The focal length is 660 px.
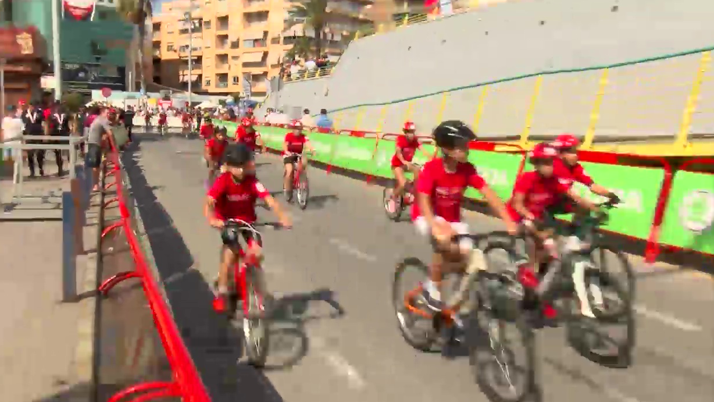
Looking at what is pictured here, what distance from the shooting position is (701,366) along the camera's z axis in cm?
587

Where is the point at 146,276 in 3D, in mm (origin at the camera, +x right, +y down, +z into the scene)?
(-1467, 528, 4582)

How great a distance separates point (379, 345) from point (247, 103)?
48567mm

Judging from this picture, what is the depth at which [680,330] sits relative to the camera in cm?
683

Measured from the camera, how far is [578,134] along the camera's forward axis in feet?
64.3

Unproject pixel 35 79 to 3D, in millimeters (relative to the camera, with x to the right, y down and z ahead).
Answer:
(-10593, -4007, 21659)

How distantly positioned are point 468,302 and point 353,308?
2427 millimetres

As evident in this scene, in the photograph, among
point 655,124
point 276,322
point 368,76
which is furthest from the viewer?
point 368,76

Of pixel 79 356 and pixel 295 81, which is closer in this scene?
pixel 79 356

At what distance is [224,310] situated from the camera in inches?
253

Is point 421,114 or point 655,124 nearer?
point 655,124

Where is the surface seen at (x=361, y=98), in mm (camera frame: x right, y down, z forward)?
(268, -6262, 40170)

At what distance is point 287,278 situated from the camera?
351 inches

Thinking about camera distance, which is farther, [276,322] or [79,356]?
[276,322]

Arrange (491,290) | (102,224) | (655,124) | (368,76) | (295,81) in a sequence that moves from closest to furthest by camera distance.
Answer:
1. (491,290)
2. (102,224)
3. (655,124)
4. (368,76)
5. (295,81)

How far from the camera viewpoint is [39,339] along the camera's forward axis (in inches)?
245

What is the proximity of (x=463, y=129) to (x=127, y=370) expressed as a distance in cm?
314

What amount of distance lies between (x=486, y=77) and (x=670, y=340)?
80.1 feet

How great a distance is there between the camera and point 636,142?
16.6 m

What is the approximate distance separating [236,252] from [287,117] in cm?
3462

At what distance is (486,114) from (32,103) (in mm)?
15068

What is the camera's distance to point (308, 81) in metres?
46.9

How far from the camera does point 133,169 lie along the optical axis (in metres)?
22.7
